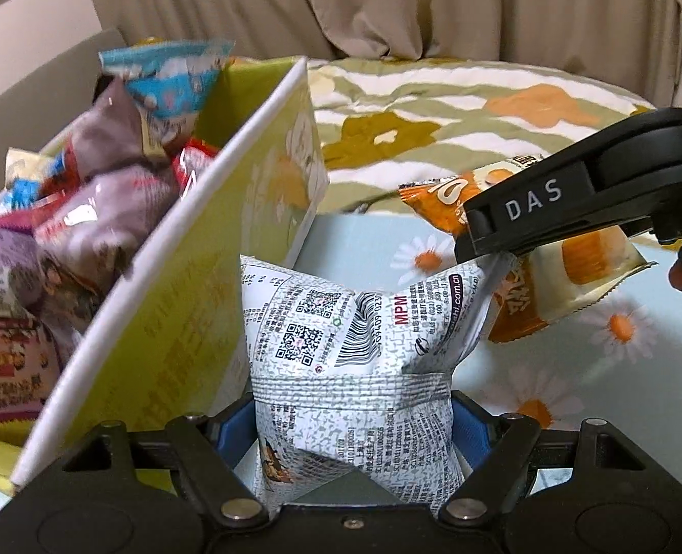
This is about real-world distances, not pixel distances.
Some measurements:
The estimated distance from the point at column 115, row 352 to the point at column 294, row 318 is 61 millimetres.
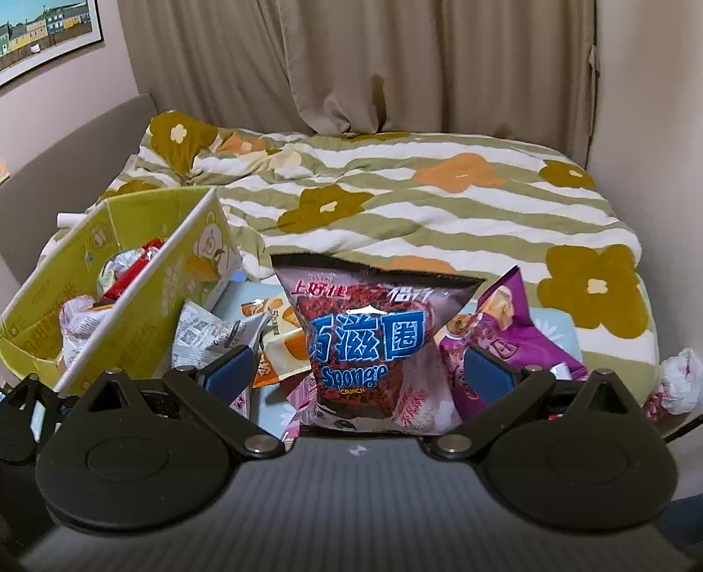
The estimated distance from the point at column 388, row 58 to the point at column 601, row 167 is 923 millimetres.
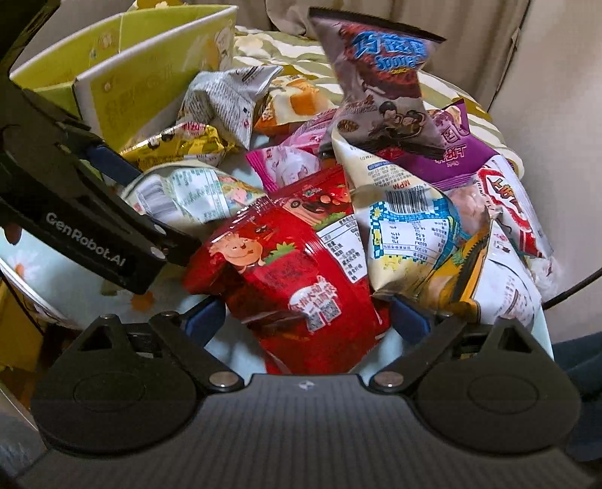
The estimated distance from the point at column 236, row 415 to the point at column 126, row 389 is 26 millimetres.
